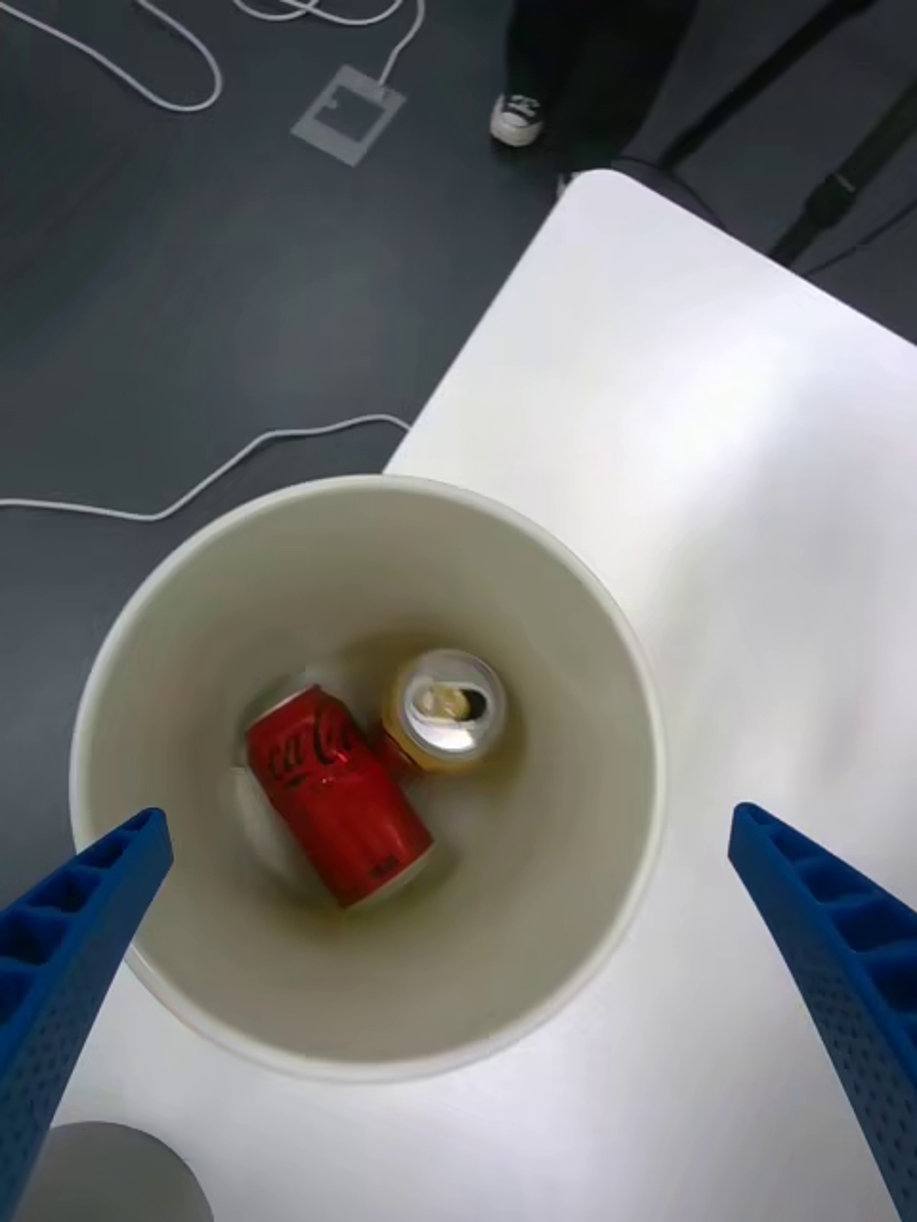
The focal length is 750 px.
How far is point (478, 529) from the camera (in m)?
0.31
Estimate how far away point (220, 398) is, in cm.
137.9
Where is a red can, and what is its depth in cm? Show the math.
Location: (310, 760)
Edges: (275, 705), (392, 882)
Size in pixels = sqrt((392 - 275)^2 + (882 - 705)^2) = 212 px
Real size ≈ 11.5 cm
Depth = focal length * real size / size in pixels = 750 * 11.5 / 212 = 40.7 cm
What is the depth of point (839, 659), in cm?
57.1
